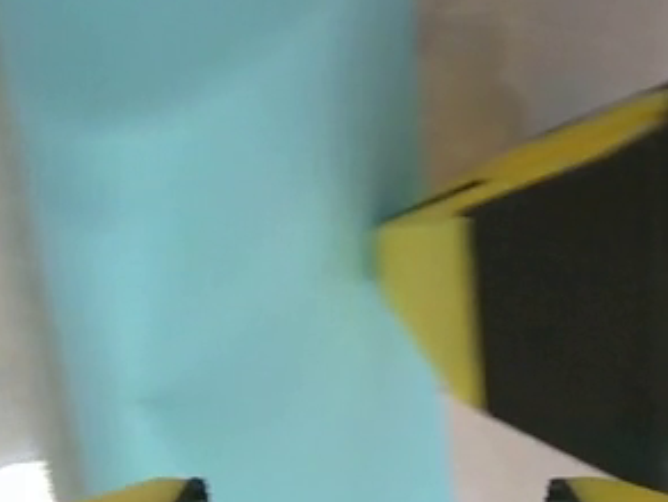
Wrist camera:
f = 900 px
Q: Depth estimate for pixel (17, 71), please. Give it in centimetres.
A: 13.9
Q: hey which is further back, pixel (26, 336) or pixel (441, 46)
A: pixel (441, 46)
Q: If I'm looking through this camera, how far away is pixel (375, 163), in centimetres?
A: 18.1
